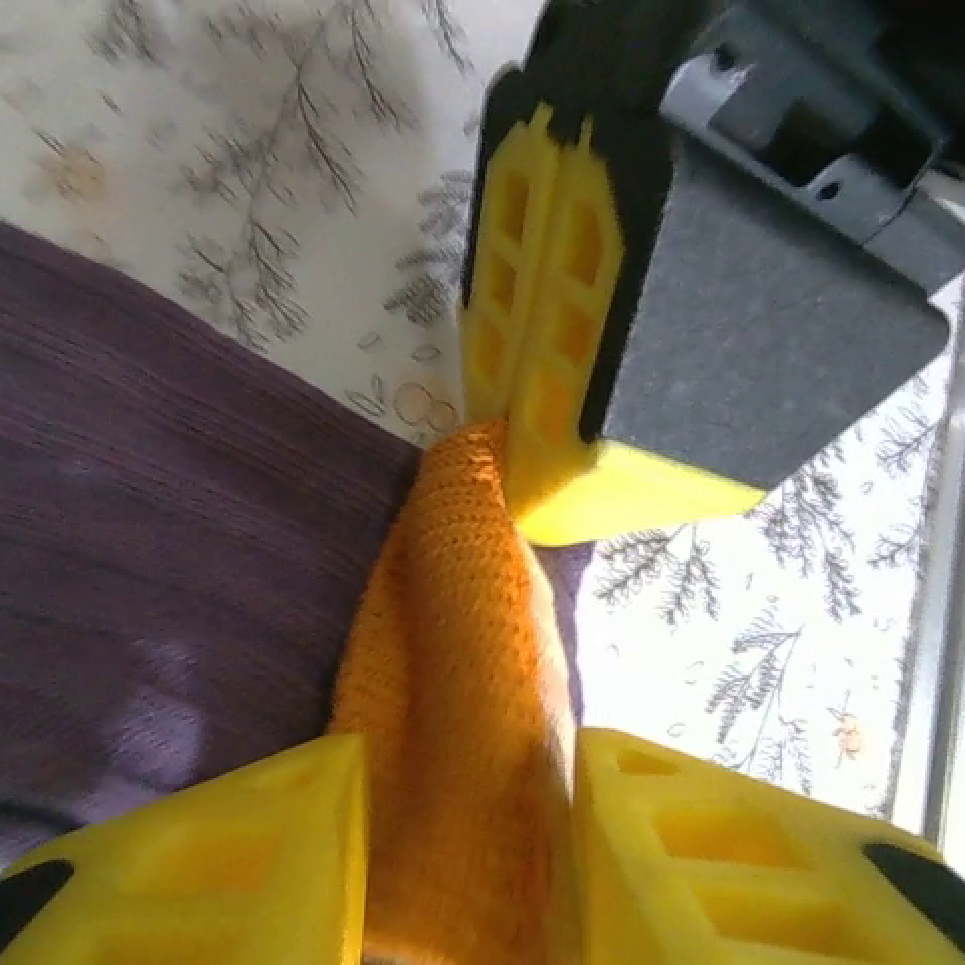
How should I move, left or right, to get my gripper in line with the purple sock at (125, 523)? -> left
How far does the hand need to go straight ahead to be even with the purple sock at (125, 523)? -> 0.031 meters
